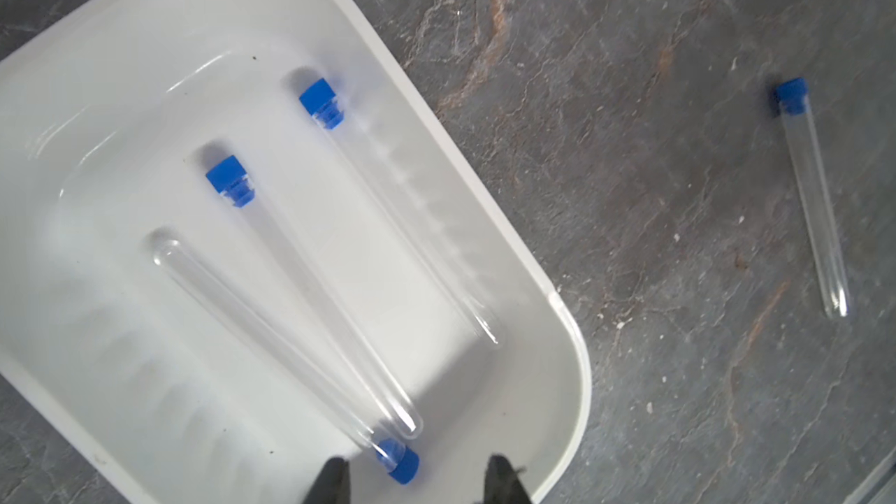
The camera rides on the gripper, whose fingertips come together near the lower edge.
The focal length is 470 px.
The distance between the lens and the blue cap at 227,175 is 8 inches.
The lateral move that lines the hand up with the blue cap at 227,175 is 3 inches left.
